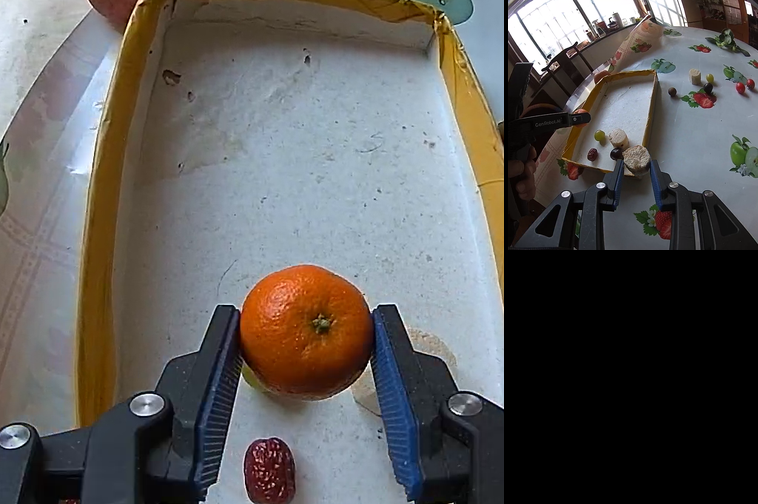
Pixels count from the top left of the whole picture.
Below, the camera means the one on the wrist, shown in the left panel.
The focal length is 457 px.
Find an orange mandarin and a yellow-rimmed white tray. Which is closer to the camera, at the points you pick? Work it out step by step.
Orange mandarin: at (307, 330), depth ≈ 10.3 cm
Yellow-rimmed white tray: at (476, 102), depth ≈ 24.2 cm
Comparison: 10.3 < 24.2
Closer to the camera: orange mandarin
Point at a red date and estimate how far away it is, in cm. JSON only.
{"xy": [270, 472], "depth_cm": 15.2}
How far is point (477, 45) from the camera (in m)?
0.32
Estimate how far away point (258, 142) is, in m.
0.24
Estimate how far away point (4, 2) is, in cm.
30.0
